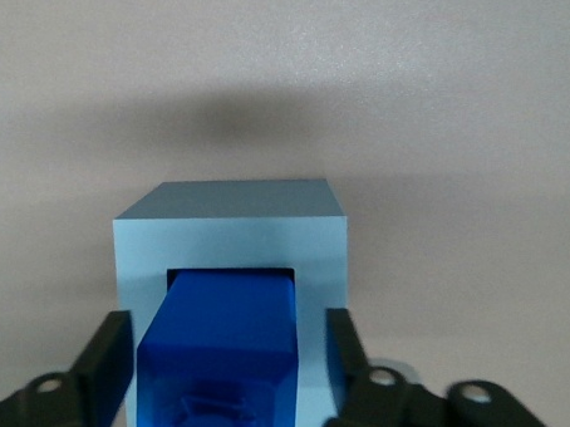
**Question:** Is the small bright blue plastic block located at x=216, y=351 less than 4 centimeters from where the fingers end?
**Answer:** Yes.

